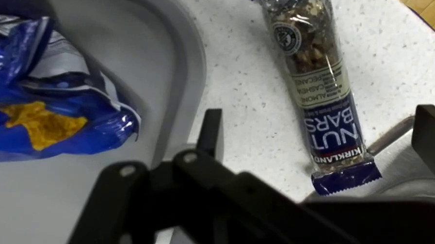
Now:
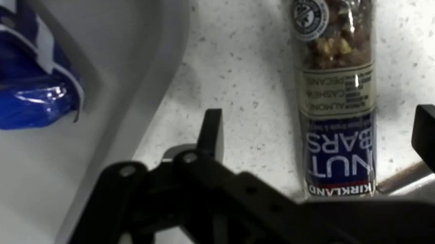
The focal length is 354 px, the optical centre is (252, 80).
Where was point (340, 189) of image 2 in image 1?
[337, 156]
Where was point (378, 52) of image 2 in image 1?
[345, 50]
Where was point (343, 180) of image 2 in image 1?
[337, 148]
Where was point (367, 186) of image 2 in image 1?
[356, 150]
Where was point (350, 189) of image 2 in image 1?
[344, 154]
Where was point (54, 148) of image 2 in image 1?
hidden
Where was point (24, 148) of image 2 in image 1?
[100, 167]
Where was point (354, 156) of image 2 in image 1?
[341, 129]
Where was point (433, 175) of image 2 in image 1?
[408, 134]
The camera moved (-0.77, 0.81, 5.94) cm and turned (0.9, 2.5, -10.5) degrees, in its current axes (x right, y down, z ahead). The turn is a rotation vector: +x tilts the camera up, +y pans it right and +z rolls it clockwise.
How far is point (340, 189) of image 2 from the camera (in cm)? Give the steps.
Match in image 1: (337, 156)
Lens distortion: small
Corrected for the turn = (337, 156) rotated by (-0.9, -2.5, 10.5) degrees = (306, 174)
Parallax in x = 306 - 340 = -34 px
Pixels from centre = 306 - 252 = 54 px
Depth = (focal length * move right - pixels from centre * move ahead) / parallax = (354 * (-0.77) - 54 * 5.94) / (-34) = (-272.58 - 320.76) / (-34) = -593.34 / (-34) = 17.5 cm
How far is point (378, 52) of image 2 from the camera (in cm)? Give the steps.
Match in image 1: (345, 50)
Lens distortion: small
Corrected for the turn = (345, 50) rotated by (-0.9, -2.5, 10.5) degrees = (332, 72)
Parallax in x = 332 - 378 = -46 px
Pixels from centre = 332 - 252 = 80 px
Depth = (focal length * move right - pixels from centre * move ahead) / parallax = (354 * (-0.77) - 80 * 5.94) / (-46) = (-272.58 - 475.2) / (-46) = -747.78 / (-46) = 16.3 cm
